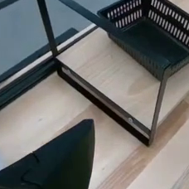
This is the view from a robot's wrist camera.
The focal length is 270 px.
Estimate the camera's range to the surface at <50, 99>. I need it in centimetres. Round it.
About 46 cm
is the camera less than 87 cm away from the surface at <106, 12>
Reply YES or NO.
YES
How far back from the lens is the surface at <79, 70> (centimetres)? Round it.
About 43 cm
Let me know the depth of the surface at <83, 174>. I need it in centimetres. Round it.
About 9 cm
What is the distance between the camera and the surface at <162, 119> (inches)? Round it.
About 14 in
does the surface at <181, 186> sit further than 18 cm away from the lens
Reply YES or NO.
YES
